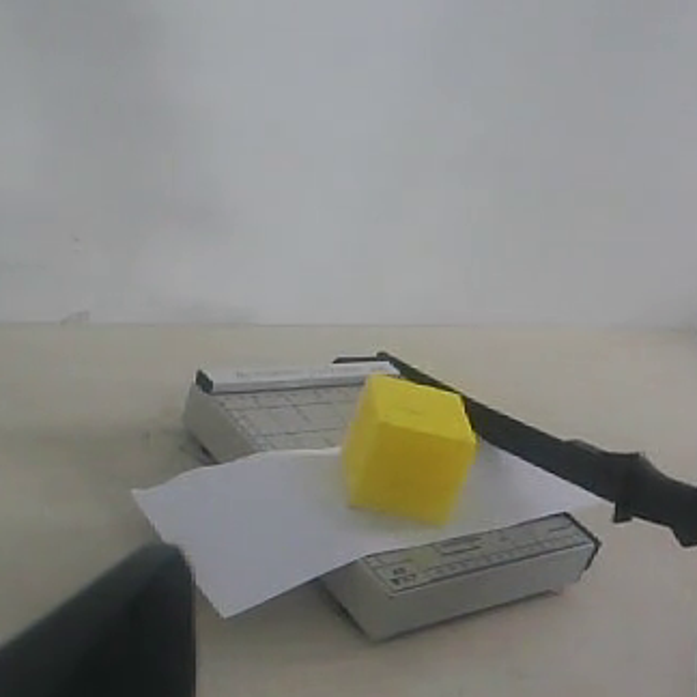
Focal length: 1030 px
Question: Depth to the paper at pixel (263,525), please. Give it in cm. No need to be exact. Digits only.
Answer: 57

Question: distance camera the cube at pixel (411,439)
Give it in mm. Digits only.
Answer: 594

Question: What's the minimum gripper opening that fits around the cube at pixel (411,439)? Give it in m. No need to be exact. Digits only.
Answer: 0.08

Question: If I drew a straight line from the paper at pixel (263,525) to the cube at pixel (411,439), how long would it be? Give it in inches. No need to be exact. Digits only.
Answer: 4

